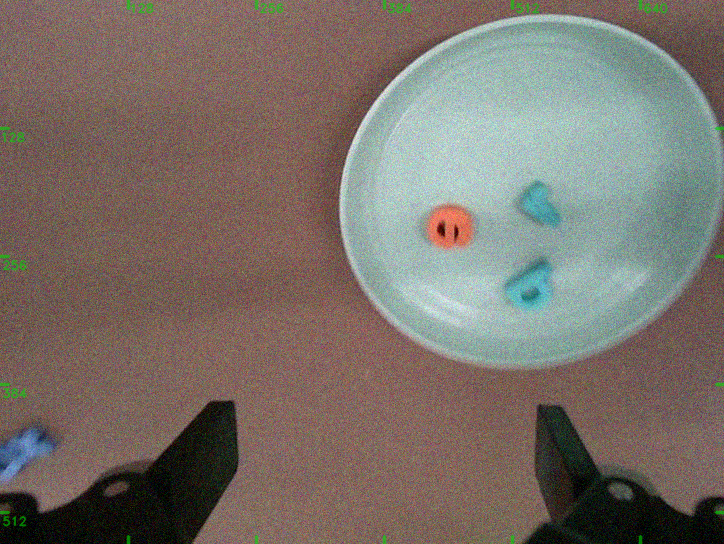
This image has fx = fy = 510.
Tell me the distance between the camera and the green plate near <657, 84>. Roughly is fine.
24 centimetres
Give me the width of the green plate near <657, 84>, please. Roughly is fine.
20 centimetres
